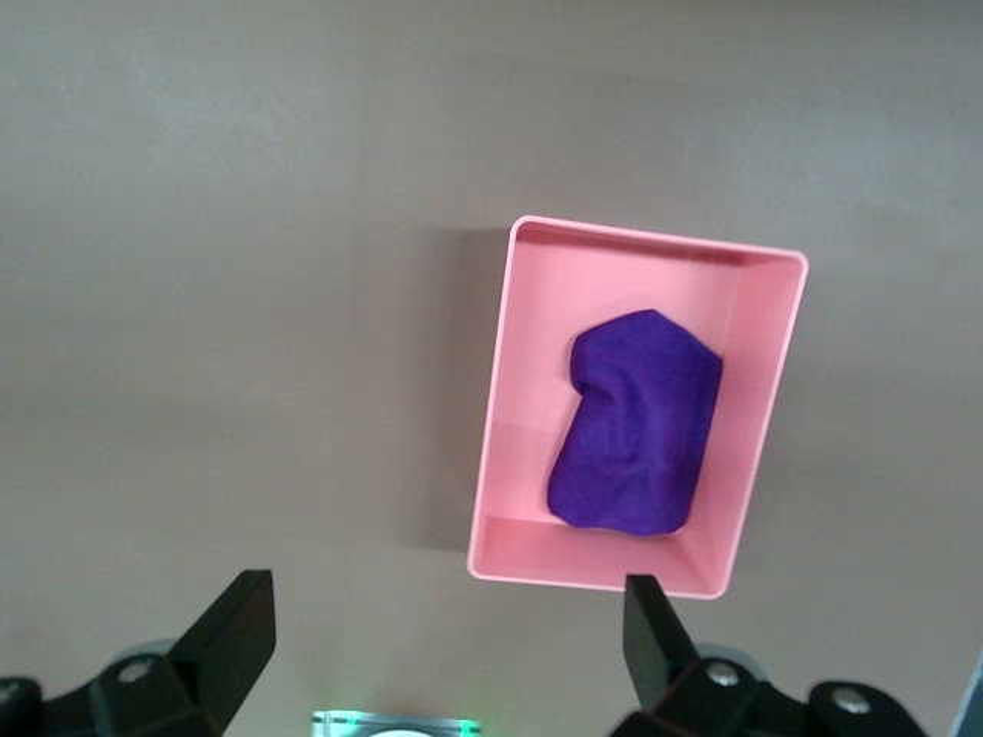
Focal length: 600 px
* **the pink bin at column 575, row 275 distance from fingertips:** 44.4 centimeters
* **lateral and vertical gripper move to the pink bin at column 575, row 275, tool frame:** right by 9.1 centimeters, then up by 10.3 centimeters
